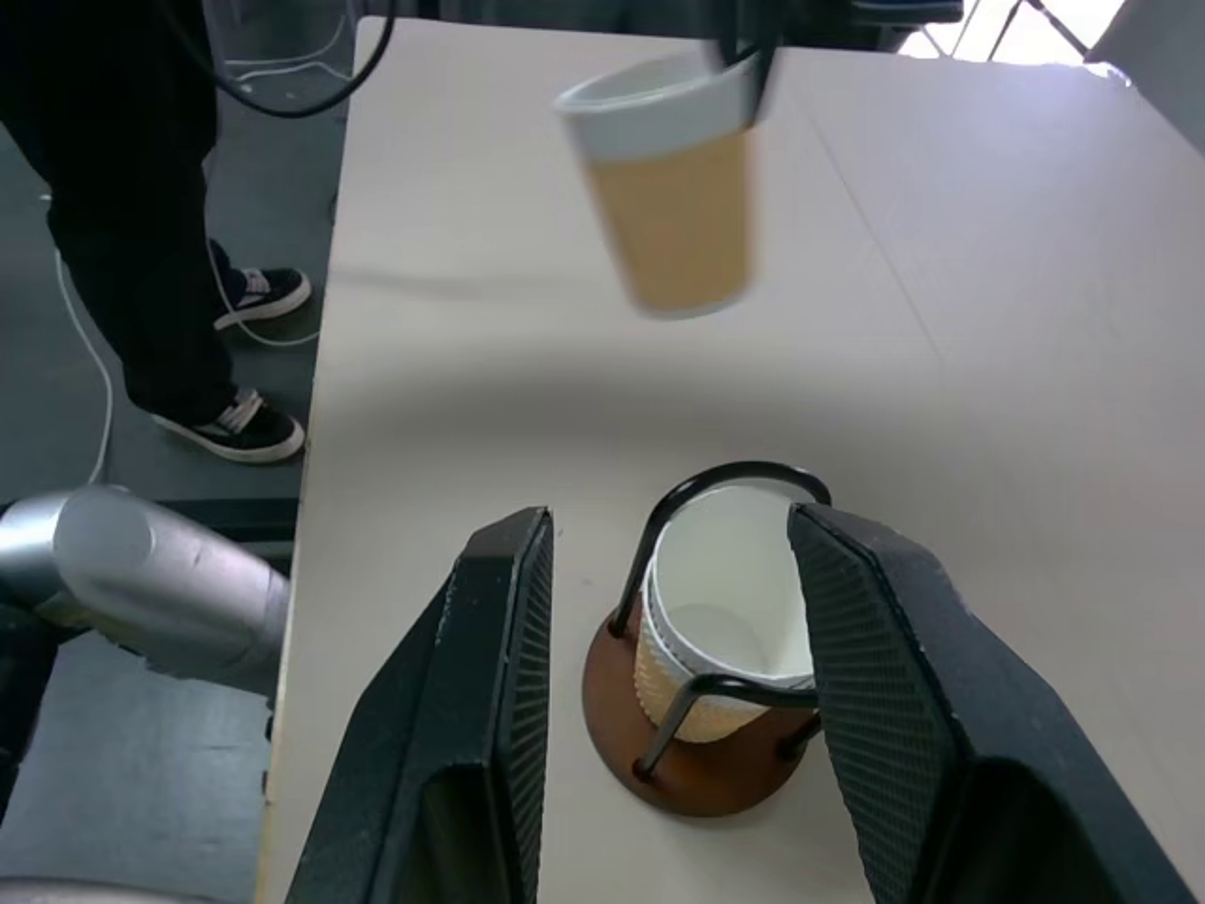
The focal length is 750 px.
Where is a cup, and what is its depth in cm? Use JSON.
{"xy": [659, 130], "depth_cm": 23.8}
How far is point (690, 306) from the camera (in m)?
0.29
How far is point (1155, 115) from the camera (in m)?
0.73
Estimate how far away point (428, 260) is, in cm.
48.2
